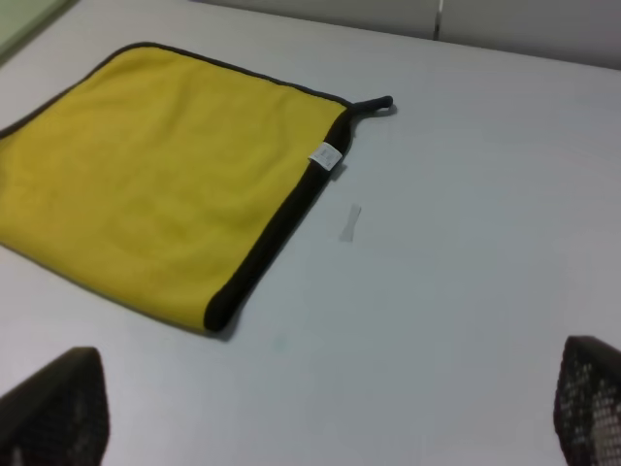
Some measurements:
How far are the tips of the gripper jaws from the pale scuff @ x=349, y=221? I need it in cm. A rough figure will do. 37 cm
